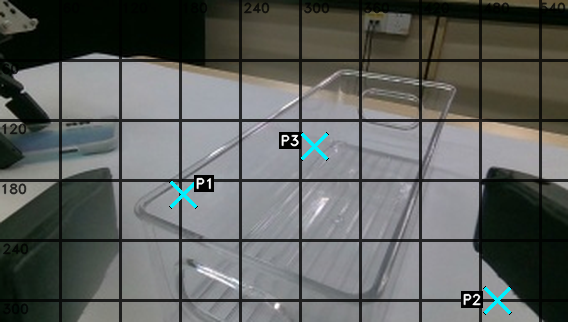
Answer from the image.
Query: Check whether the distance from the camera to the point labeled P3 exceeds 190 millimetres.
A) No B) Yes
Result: B)
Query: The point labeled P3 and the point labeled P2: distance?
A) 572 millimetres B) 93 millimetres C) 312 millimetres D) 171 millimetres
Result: D)
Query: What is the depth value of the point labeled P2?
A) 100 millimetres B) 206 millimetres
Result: B)
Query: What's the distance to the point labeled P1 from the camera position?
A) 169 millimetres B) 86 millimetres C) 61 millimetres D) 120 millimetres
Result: A)
